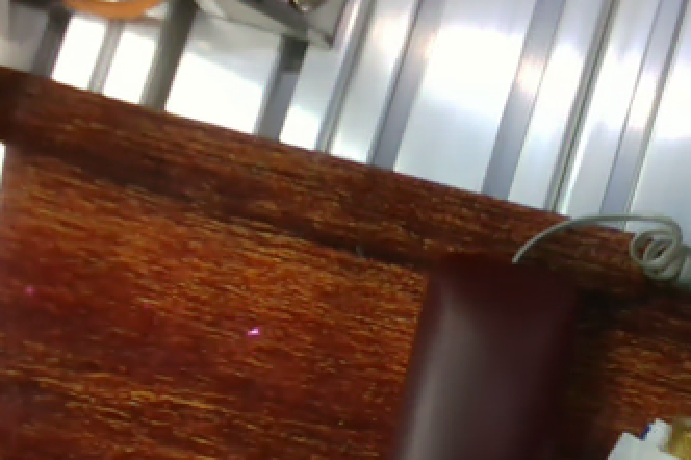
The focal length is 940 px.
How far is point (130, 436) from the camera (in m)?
0.302
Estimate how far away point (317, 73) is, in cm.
31.5
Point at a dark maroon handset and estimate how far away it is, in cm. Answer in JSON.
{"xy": [490, 359], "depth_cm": 27.8}
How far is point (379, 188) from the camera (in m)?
0.309
